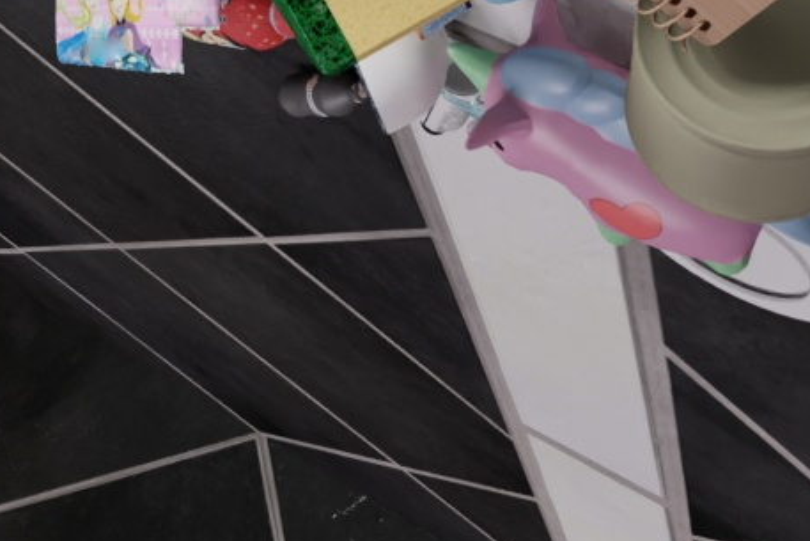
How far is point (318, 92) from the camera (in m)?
1.266
